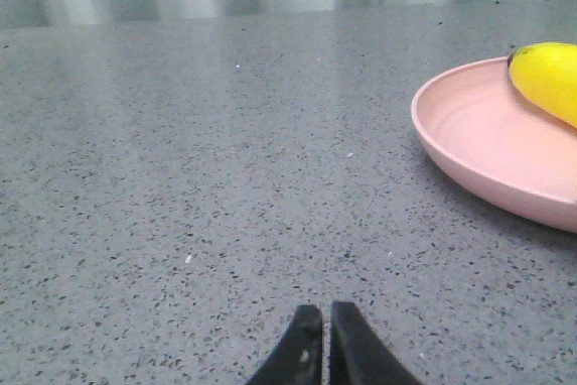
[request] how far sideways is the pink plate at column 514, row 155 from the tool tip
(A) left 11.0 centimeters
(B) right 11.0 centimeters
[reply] B
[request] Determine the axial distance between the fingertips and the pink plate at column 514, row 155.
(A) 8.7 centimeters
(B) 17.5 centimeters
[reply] B
